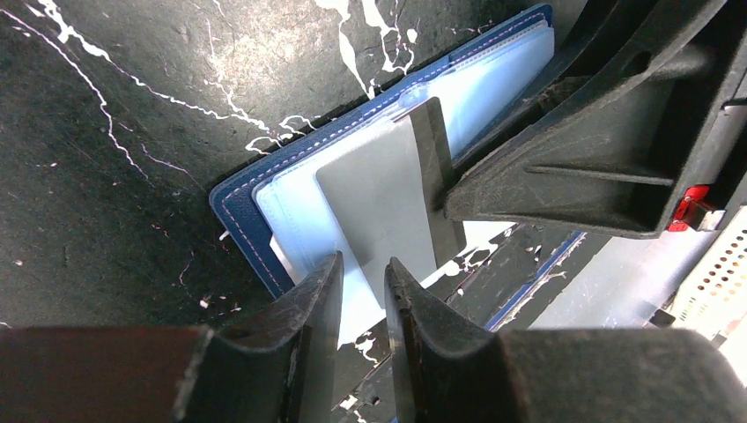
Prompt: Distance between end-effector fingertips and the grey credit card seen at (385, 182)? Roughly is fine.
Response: 3 centimetres

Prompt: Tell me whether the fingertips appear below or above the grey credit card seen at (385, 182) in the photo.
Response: below

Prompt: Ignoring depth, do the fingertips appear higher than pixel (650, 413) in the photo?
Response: yes

